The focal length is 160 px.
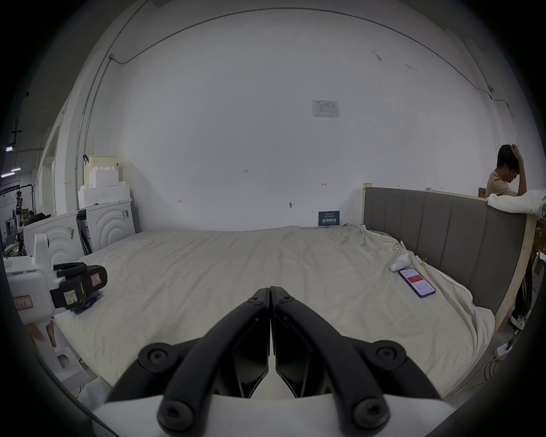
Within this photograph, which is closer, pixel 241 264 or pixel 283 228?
pixel 241 264

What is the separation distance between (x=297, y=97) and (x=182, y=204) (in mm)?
1364

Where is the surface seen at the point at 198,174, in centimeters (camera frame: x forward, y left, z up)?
(125.7, 63.7, 37.6)

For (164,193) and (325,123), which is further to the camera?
(164,193)

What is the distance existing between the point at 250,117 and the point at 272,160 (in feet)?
1.35

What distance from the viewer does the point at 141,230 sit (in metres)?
1.40

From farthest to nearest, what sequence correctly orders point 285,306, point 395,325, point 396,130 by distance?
point 396,130 → point 395,325 → point 285,306

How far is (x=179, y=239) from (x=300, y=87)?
5.045ft

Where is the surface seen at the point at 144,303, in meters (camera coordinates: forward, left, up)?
(0.374, 0.427, -0.279)

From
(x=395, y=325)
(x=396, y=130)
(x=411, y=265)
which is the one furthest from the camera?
(x=396, y=130)

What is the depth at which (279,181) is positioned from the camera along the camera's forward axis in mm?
1230

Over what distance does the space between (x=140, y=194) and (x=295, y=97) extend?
1.78 m

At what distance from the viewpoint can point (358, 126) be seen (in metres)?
1.09

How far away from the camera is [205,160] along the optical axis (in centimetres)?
123.0

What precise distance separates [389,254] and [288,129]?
3.609 ft

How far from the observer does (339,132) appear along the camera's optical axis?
1.11m

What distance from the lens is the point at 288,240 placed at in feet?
3.12

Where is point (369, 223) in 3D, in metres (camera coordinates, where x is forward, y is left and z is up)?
(1.018, -0.685, -0.033)

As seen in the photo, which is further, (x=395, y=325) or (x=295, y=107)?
(x=295, y=107)

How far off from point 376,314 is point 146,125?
7.269ft

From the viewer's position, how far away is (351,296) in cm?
41.9

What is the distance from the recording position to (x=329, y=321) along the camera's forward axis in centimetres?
34.5

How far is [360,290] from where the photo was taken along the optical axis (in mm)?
433
